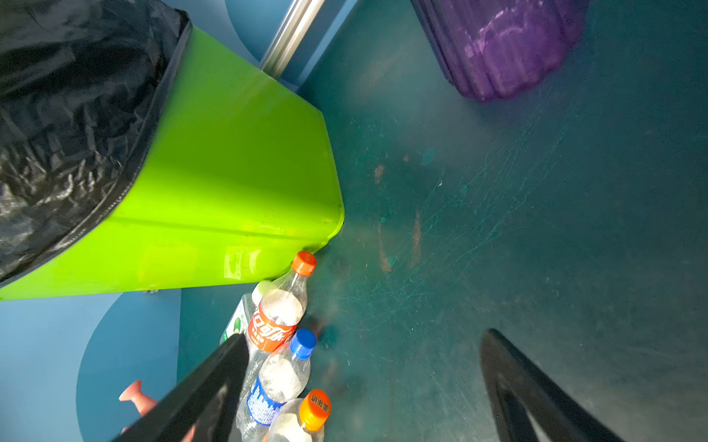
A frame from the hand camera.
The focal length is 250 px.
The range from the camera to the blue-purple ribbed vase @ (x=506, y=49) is 0.172 metres.
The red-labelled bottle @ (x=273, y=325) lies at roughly 0.326 metres from the camera.
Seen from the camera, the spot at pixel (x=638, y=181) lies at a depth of 0.158 metres.
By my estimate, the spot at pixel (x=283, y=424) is 0.272 metres from the camera.
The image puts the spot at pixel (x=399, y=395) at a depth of 0.241 metres.
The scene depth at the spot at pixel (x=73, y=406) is 0.594 metres.
